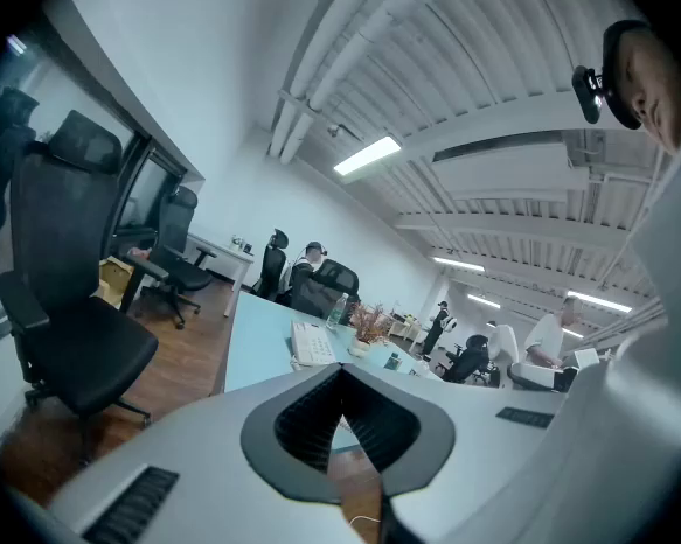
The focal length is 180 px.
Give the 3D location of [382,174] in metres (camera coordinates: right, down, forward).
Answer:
(0.767, -1.797, 2.960)

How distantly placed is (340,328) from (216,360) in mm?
1025

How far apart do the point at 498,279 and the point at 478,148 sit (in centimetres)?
431.3

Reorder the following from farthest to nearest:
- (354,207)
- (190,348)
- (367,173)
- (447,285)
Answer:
1. (447,285)
2. (354,207)
3. (367,173)
4. (190,348)

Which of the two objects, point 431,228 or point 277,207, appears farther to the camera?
point 431,228

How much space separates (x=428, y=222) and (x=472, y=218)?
952mm

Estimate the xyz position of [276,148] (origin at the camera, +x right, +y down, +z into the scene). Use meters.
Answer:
(-1.053, -2.028, 2.471)

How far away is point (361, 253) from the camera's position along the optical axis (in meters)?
3.899

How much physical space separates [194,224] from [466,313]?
6668 mm

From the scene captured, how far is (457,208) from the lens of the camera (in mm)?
2911

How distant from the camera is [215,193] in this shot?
2.327 metres

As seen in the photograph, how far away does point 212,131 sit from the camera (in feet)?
4.081

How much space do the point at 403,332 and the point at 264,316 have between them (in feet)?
15.135

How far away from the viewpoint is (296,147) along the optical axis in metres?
2.303

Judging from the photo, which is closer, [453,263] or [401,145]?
[401,145]

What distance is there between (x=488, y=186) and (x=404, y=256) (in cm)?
298.2

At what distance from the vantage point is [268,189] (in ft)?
9.165

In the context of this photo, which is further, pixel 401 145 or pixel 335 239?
pixel 335 239

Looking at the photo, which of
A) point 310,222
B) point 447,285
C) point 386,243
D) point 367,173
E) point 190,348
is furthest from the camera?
point 447,285

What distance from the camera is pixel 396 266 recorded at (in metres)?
4.461

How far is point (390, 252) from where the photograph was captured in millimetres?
4296

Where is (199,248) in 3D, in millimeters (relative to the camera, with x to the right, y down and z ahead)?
(-1472, -256, 1550)

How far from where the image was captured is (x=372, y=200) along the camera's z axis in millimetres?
3807
